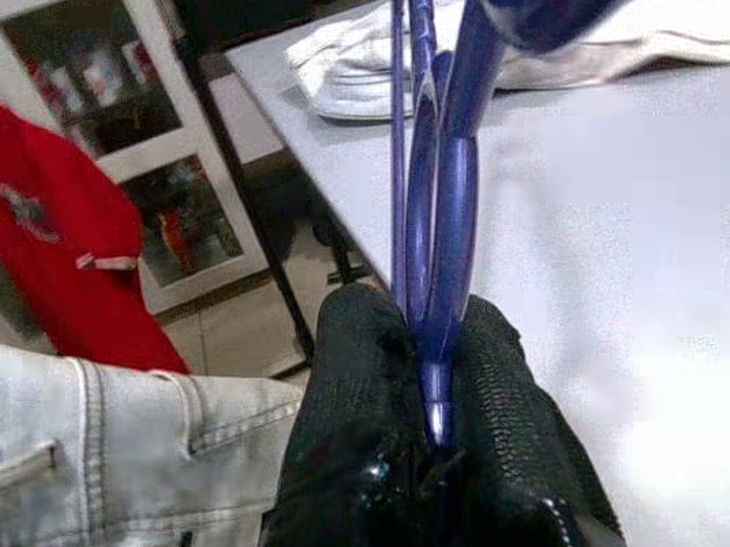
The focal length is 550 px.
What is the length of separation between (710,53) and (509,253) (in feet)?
0.758

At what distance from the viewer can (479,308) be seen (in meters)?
0.083

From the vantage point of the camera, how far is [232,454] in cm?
28.8

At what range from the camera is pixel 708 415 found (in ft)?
0.579

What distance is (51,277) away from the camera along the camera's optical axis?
79.2 centimetres

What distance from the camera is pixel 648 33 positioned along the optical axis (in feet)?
1.208

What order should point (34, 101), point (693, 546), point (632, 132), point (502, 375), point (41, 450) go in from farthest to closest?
point (34, 101) > point (632, 132) > point (41, 450) > point (693, 546) > point (502, 375)

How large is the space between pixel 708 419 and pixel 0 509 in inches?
10.22

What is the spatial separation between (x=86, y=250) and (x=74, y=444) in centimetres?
51.7

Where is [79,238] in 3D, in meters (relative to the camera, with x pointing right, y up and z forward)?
(-0.355, 0.044, 0.688)

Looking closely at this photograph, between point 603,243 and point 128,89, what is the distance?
1.082 m

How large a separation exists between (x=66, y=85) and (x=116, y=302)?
52.8 centimetres

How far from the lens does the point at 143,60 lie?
1.060 meters

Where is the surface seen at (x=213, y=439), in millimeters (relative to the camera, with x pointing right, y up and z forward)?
(-77, -84, 282)

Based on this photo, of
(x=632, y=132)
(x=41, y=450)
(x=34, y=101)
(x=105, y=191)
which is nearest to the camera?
(x=41, y=450)

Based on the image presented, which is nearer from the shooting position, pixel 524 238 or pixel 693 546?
pixel 693 546

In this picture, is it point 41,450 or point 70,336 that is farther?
point 70,336

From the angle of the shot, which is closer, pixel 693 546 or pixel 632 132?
pixel 693 546

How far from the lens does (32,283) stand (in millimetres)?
803

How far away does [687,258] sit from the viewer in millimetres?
231

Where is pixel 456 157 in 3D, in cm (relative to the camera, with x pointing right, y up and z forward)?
(1.0, 1.3, 6.3)

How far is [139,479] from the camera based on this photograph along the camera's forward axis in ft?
0.842

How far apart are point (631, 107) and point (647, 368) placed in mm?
210
